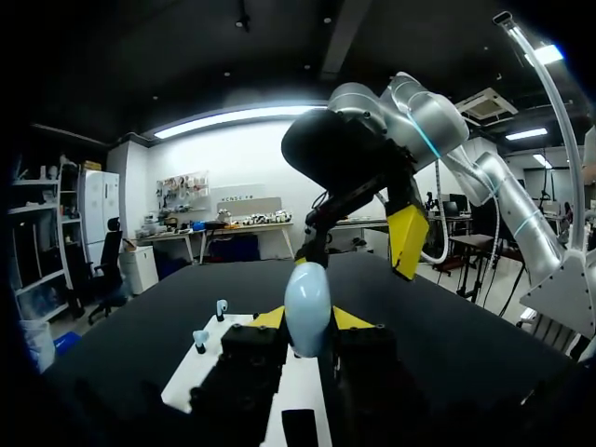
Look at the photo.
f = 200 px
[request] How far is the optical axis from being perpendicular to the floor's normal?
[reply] 4 deg
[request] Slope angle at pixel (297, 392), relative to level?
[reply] 1 deg
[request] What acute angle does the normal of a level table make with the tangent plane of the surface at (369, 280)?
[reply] 90 deg
